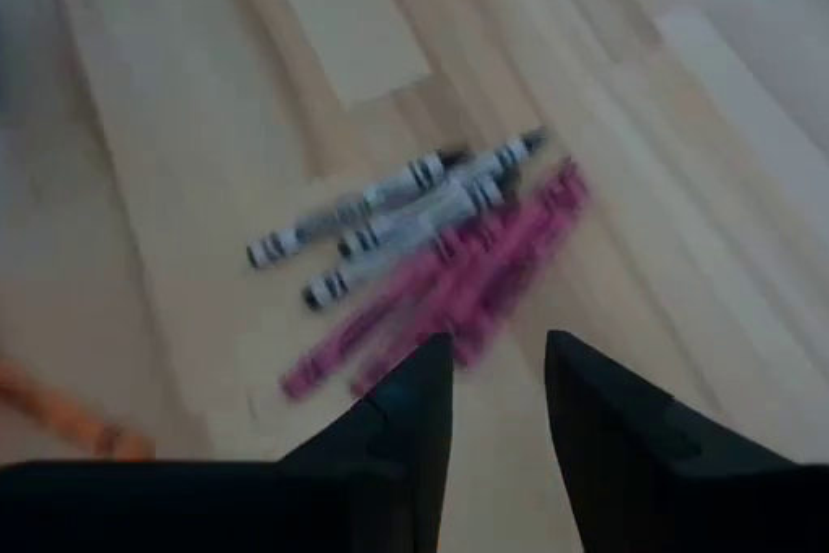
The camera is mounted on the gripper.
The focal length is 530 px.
> Based on this wrist cam shot, is the crayon at pixel 388,195 left of where the TCP is now? Return a boolean.
True
> After going 5 cm forward, am I still short of the crayon at pixel 388,195? Return a boolean.
True
> In the camera on the hand, the crayon at pixel 388,195 is how much up or down from the gripper center line, in centimeters?
0.9 cm up.
